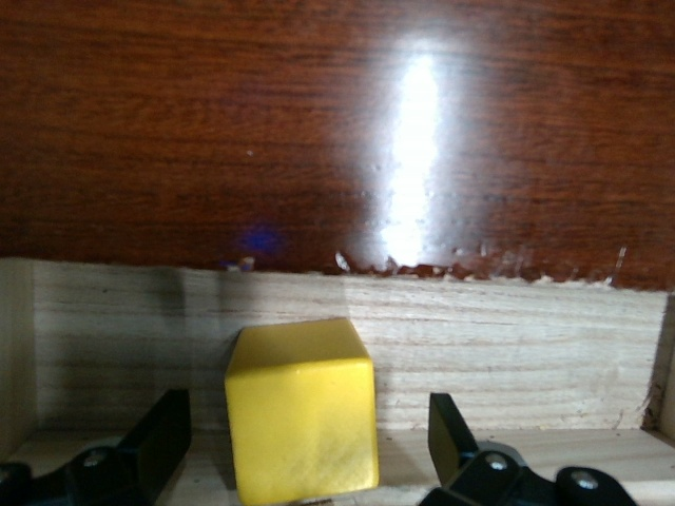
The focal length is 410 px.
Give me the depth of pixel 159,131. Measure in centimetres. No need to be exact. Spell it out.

nine centimetres

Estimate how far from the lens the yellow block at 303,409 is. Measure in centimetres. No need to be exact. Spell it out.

thirteen centimetres

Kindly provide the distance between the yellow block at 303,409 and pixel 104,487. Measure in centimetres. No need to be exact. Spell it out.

six centimetres

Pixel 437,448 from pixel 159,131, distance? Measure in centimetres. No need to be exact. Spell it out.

twelve centimetres

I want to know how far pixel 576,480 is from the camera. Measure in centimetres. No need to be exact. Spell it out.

ten centimetres

